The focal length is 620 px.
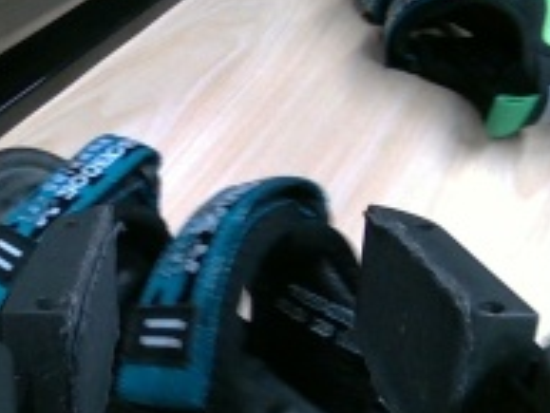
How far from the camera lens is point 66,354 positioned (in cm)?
6.8

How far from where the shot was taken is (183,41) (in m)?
0.331

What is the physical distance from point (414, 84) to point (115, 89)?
0.163 meters

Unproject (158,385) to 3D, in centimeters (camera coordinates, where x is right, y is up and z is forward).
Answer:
(-2.4, -3.7, 12.4)

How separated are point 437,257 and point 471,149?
248 millimetres

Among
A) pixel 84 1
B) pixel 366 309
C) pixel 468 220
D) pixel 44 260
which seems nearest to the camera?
pixel 44 260

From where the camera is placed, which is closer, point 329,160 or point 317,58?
point 329,160

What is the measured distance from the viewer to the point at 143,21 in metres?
0.328

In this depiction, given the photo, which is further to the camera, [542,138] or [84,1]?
[542,138]

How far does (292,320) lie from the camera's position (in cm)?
16.0

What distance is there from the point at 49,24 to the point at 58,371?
0.270 meters

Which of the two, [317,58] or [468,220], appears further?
[317,58]

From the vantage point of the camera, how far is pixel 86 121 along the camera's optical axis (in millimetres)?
274

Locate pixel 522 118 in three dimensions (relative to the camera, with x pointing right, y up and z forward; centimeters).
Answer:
(11.2, 4.1, 30.4)

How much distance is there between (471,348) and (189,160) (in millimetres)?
209

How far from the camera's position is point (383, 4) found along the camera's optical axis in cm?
37.0

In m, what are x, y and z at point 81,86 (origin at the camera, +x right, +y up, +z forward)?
(-0.094, 0.058, 0.289)

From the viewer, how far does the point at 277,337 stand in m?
0.161

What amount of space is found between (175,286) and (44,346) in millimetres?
54

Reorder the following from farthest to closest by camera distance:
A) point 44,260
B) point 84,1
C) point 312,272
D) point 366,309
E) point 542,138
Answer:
1. point 542,138
2. point 84,1
3. point 312,272
4. point 366,309
5. point 44,260

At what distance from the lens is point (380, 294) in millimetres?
101

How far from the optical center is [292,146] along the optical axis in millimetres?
295

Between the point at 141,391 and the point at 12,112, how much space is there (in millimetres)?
180
